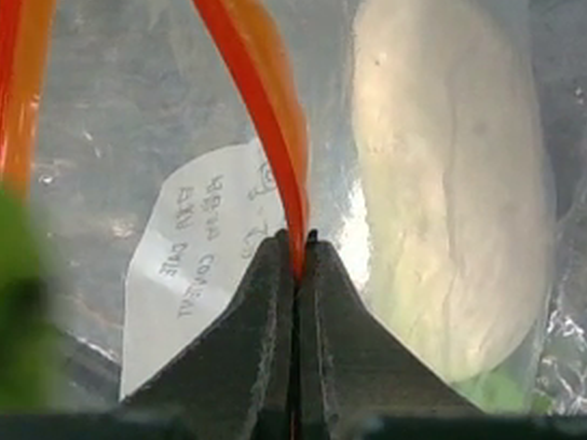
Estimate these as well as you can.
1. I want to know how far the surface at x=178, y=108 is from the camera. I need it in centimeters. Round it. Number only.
37
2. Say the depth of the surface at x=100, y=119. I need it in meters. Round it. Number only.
0.39
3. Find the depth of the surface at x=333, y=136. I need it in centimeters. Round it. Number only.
33
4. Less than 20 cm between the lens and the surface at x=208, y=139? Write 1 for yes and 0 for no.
0
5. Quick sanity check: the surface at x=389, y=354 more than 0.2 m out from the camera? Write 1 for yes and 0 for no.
0
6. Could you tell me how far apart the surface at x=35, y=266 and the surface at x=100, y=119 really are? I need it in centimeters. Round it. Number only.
29
